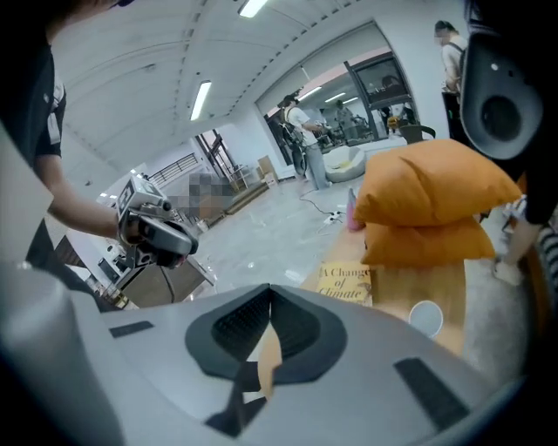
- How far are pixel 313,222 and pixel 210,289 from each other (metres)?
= 1.42
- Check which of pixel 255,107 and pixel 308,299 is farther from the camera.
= pixel 255,107
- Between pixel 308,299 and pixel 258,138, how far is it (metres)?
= 4.21
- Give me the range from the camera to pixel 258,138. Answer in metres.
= 3.41
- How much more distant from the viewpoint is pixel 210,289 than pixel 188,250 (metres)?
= 1.13
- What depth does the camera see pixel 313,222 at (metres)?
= 1.52
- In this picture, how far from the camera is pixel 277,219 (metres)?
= 2.03
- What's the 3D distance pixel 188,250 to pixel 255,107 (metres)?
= 4.22
